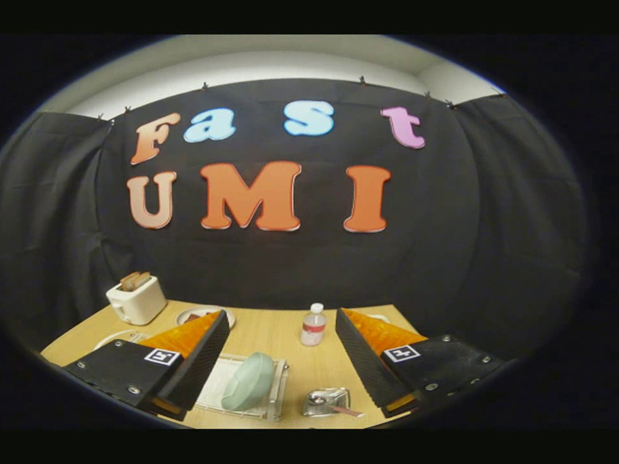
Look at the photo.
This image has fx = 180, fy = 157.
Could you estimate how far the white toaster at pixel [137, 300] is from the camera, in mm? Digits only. 321
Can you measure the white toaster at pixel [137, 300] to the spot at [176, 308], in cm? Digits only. 19.9
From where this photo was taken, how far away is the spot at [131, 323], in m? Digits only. 0.304
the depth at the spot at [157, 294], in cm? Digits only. 42.7
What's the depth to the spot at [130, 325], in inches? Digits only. 11.9
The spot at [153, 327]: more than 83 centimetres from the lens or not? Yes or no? no
